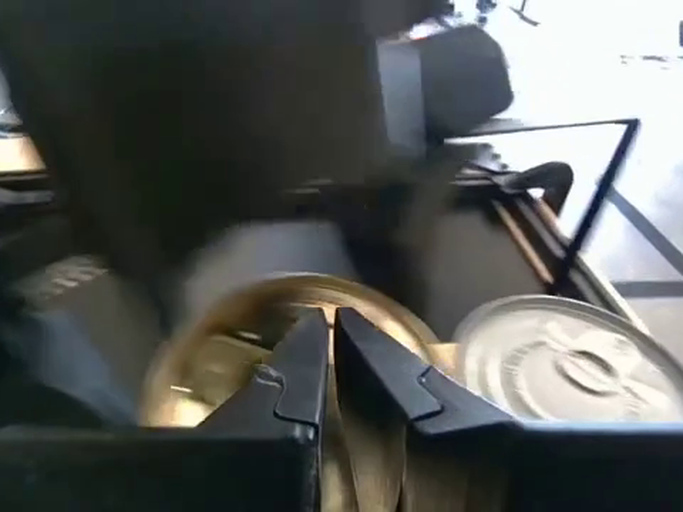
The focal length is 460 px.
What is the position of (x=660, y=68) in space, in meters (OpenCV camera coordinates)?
(1.896, -1.119, 2.957)

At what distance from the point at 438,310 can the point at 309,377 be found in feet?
0.98

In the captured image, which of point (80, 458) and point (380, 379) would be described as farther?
point (380, 379)

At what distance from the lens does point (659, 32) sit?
117.29 inches

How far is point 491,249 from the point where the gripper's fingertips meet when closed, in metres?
0.33

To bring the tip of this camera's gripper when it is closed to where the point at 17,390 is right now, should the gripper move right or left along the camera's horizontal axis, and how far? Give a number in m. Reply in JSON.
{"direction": "left", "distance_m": 0.074}

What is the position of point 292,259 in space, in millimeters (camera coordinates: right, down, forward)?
(-43, 3, 394)

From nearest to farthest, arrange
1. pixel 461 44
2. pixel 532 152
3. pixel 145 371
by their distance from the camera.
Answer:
1. pixel 461 44
2. pixel 145 371
3. pixel 532 152

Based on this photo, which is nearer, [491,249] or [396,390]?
[396,390]

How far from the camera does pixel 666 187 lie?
6.644 feet

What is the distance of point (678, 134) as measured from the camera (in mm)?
2397

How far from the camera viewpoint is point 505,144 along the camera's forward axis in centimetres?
52.7

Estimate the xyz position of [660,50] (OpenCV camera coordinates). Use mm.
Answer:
(1898, -1230, 2959)

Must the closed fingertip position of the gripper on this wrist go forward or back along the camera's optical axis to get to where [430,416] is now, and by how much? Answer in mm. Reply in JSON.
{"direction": "back", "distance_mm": 48}

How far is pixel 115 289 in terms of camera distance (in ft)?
1.17

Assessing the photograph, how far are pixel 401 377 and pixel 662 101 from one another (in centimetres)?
325.8

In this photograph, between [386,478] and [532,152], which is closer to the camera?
[386,478]

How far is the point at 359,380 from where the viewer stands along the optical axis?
0.08 meters

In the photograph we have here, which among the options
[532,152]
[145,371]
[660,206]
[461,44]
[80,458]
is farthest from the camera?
[660,206]

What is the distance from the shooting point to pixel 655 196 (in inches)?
77.44

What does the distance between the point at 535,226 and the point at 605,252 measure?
4.792 feet

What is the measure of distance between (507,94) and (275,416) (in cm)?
11.1

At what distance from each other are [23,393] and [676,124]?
3.02 meters

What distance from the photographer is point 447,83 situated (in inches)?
5.06

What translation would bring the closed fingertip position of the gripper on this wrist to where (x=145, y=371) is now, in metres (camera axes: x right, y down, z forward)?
(-0.132, 0.061, 0.193)

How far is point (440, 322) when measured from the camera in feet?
1.15

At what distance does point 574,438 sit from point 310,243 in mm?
376
